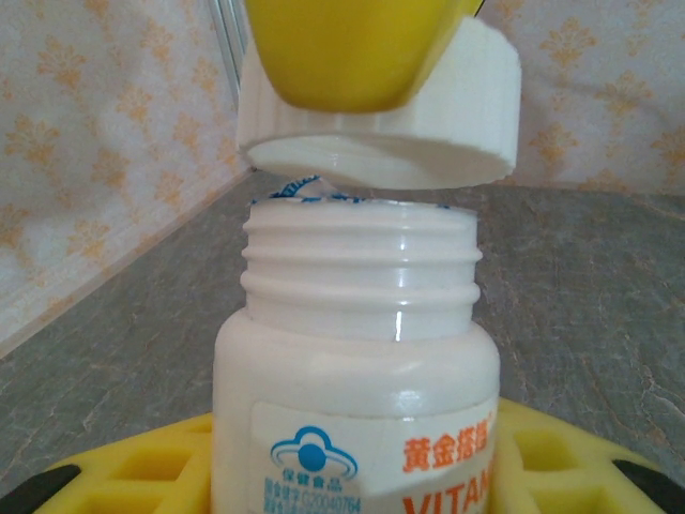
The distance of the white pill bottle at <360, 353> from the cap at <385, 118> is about 3 centimeters.
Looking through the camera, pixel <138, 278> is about 49 centimeters away.
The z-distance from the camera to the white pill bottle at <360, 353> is 5 centimeters.
